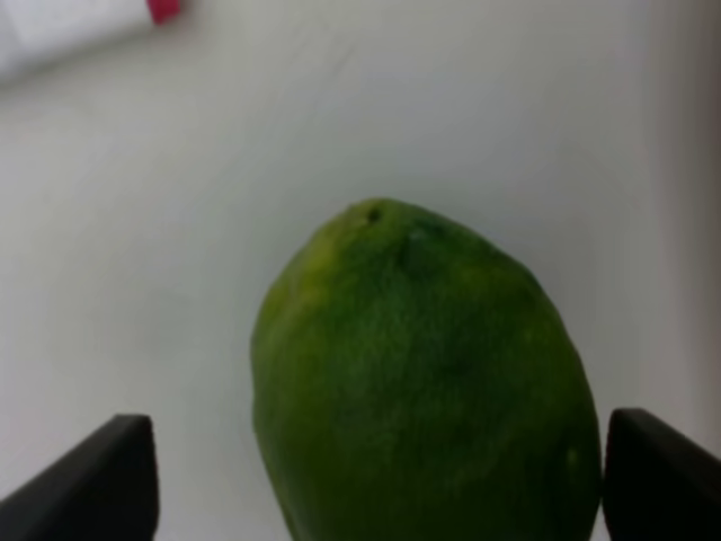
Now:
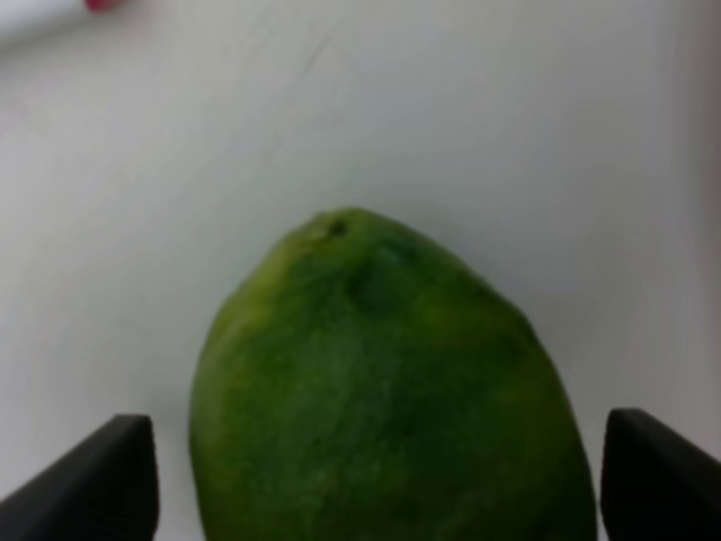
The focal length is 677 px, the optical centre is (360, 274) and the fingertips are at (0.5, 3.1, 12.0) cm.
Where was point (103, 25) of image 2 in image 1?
[164, 35]
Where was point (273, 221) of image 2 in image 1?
[295, 205]
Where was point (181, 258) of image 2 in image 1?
[215, 237]
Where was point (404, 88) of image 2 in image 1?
[413, 89]
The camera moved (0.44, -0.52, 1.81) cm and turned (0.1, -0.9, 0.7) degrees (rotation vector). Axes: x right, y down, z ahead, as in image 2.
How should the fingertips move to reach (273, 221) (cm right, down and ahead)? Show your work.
In image 1: (295, 205)
Lens distortion: small
Corrected for the turn = (295, 205) rotated by (-0.1, 0.9, -0.7) degrees = (305, 207)
Disparity in x = 305 - 273 = 32 px
Pixels from centre = 305 - 360 = -55 px
Depth = (focal length * move right - pixels from centre * move ahead) / disparity = (677 * 0.44 - (-55) * 1.81) / 32 = (297.88 - (-99.55)) / 32 = 397.43 / 32 = 12.4 cm
Right of the camera = (x - centre x) * depth / focal length = (273 - 360) * 12.4 / 677 = -1.6 cm
Down from the camera = (y - centre y) * depth / focal length = (221 - 274) * 12.4 / 677 = -1.0 cm
From the fingertips = (right, down, depth) - fingertips = (-1.6, -1.0, 12.4) - (0.5, 3.1, 12.0) = (-2.1, -4.1, 0.4) cm
Between the fingers? no
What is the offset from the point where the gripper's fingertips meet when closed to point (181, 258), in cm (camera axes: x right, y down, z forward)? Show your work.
In image 1: (215, 237)
Lens distortion: small
Corrected for the turn = (215, 237) rotated by (-0.1, 0.9, -0.7) degrees = (226, 240)
Disparity in x = 226 - 181 = 45 px
Pixels from centre = 226 - 360 = -134 px
Depth = (focal length * move right - pixels from centre * move ahead) / disparity = (677 * 0.44 - (-134) * 1.81) / 45 = (297.88 - (-242.54)) / 45 = 540.42 / 45 = 12.0 cm
Right of the camera = (x - centre x) * depth / focal length = (181 - 360) * 12.0 / 677 = -3.2 cm
Down from the camera = (y - centre y) * depth / focal length = (258 - 274) * 12.0 / 677 = -0.3 cm
From the fingertips = (right, down, depth) - fingertips = (-3.2, -0.3, 12.0) - (0.5, 3.1, 12.0) = (-3.7, -3.4, 0.0) cm
Between the fingers? no
